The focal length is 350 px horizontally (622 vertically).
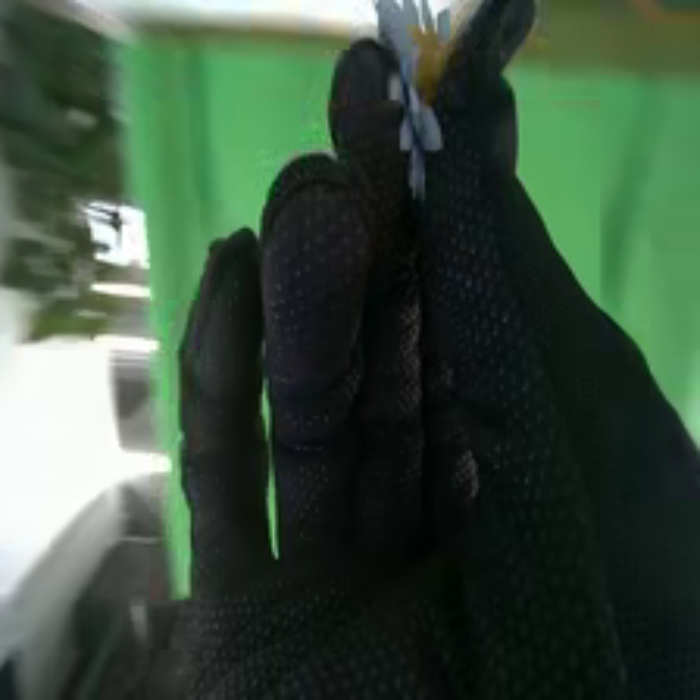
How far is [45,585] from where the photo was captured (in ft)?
8.618

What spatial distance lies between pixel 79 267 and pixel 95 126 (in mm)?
574

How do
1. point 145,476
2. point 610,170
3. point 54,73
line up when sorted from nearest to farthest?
point 610,170, point 54,73, point 145,476

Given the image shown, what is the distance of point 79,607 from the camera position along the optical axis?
2912 millimetres

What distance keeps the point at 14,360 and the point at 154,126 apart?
84.55 inches

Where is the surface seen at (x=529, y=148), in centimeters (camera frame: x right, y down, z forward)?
(53.8, -34.3, 107.3)

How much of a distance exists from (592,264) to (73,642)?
3798 millimetres

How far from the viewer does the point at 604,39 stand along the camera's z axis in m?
0.291

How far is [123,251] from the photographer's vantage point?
8.642ft

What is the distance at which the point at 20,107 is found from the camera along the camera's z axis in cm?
217.7

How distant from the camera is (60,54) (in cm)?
219.4

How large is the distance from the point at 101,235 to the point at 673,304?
10.482 feet

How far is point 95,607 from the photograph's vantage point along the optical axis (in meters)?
2.919

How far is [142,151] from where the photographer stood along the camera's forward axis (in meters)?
1.133

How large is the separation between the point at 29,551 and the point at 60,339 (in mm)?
879

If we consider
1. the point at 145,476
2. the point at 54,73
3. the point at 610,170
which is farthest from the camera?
the point at 145,476

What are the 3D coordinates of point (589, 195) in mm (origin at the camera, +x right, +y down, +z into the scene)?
(724, -263, 1076)

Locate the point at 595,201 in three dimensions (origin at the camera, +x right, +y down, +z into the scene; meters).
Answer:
(0.744, -0.253, 1.077)

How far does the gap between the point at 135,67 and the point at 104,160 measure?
67.17 inches

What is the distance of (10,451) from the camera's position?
2.402 metres

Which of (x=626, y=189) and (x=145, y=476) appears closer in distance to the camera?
(x=626, y=189)

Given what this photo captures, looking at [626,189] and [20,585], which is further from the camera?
[20,585]
